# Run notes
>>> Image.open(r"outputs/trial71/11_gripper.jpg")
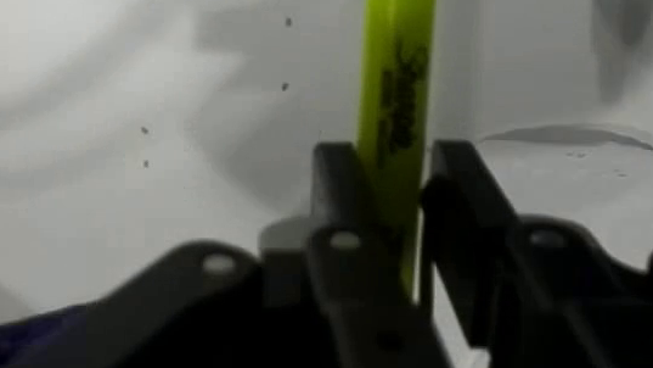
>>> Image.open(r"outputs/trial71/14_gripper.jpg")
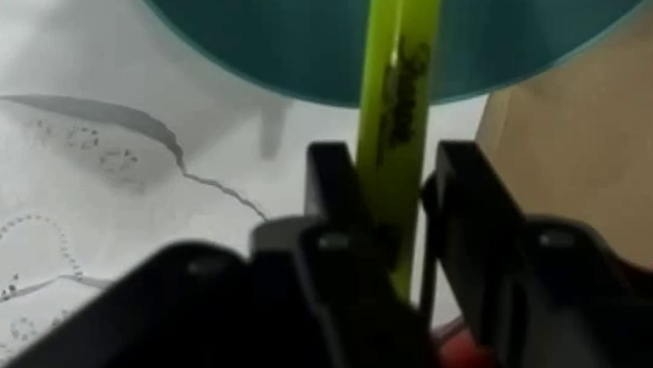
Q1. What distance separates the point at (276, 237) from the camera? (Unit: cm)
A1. 13.6 cm.

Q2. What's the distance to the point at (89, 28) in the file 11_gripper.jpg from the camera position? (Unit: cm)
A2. 29.1 cm.

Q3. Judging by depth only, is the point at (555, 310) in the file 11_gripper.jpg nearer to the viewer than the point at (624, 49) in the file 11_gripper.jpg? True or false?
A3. True.

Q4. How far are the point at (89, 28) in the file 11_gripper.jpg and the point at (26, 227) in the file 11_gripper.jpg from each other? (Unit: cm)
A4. 9.5 cm.

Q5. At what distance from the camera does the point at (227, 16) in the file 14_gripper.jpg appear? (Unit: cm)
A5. 23.7 cm.

